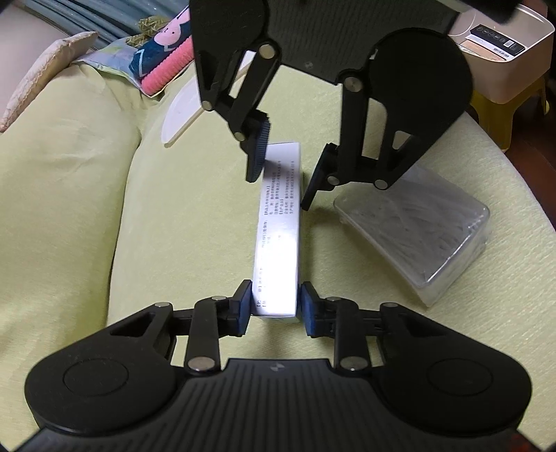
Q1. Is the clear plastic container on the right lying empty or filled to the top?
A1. Empty

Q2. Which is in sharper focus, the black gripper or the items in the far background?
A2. The black gripper

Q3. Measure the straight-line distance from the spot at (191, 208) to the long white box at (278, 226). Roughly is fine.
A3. 178 mm

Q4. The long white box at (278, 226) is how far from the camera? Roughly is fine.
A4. 150 mm

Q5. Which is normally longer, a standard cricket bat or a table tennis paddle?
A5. A standard cricket bat is normally longer than a table tennis paddle.

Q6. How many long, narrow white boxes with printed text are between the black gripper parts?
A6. There is one long, narrow white box.

